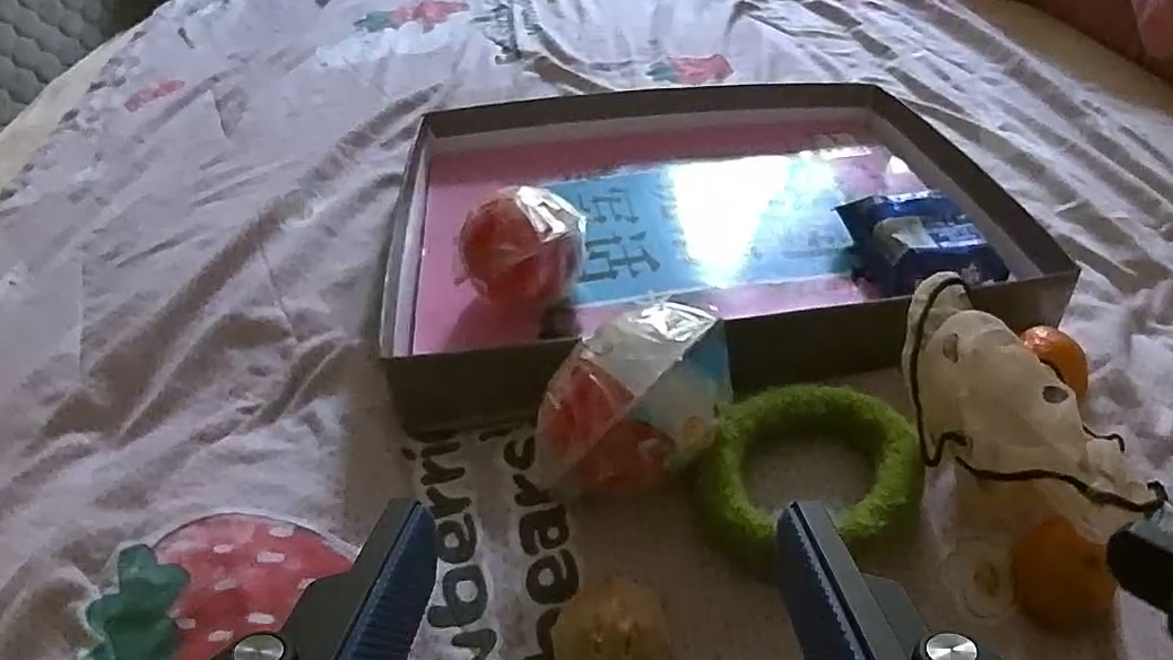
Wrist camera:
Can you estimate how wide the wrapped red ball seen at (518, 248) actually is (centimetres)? Approximately 5.0 centimetres
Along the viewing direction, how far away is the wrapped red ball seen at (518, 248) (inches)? Approximately 10.3 inches
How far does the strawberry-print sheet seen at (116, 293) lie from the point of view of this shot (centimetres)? Approximately 31.2 centimetres
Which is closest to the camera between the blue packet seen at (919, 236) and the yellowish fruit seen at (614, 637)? The yellowish fruit
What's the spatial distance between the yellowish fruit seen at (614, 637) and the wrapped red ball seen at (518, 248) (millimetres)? Approximately 148 millimetres
